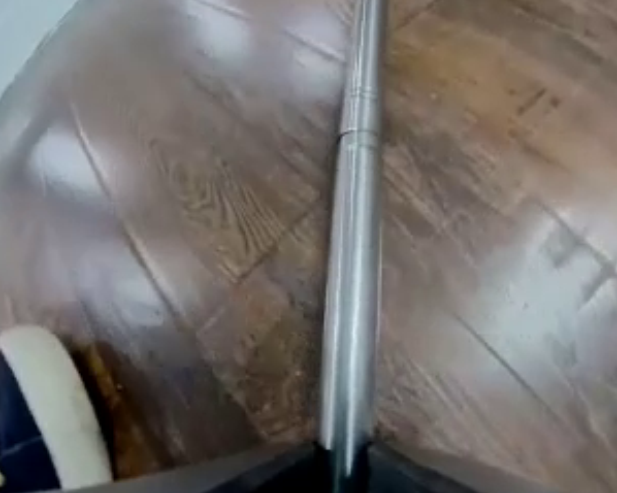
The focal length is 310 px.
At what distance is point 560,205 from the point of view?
3.50 inches

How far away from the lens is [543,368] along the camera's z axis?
7.5 centimetres

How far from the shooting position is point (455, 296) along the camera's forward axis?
3.57 inches

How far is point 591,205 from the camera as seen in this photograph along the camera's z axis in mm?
85

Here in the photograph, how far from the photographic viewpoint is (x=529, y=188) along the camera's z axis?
0.094m

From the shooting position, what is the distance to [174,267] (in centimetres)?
12.6

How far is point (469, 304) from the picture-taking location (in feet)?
0.290

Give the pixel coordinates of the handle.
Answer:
[351, 184]
